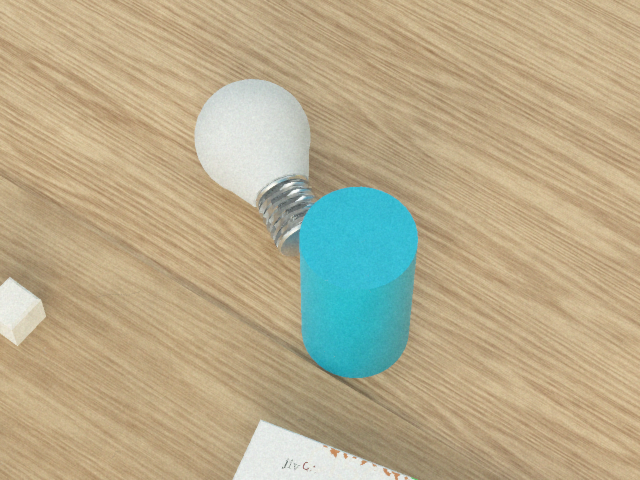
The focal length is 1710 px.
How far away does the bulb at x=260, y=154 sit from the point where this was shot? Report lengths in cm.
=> 72.7 cm
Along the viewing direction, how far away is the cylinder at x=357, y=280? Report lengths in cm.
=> 65.5 cm
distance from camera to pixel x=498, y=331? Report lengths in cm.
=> 73.3 cm
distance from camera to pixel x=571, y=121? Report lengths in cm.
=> 78.6 cm
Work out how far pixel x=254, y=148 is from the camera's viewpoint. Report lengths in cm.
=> 72.7 cm
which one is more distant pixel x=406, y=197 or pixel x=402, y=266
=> Pixel x=406, y=197
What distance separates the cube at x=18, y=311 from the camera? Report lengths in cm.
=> 71.5 cm
